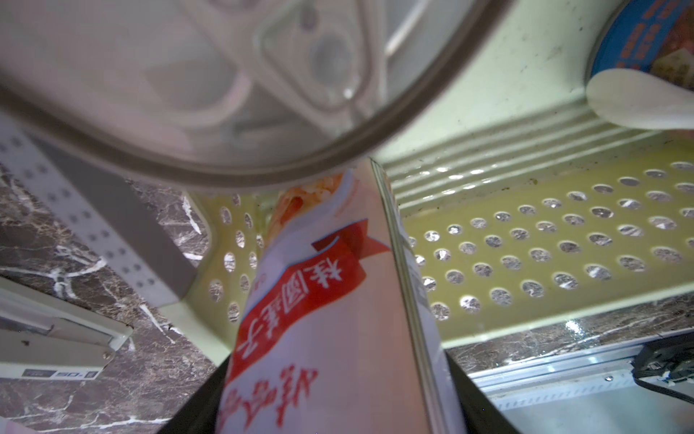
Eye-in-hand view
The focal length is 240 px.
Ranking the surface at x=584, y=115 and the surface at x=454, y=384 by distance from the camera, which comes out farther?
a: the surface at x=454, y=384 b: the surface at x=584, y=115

b

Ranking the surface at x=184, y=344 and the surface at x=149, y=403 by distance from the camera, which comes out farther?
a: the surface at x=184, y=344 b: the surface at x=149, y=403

b

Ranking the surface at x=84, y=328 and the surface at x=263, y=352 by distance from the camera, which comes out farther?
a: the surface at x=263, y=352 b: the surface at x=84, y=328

b

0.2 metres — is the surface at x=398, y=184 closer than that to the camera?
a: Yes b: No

a

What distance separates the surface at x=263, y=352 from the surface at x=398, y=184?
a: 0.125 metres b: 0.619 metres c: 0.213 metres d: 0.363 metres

a

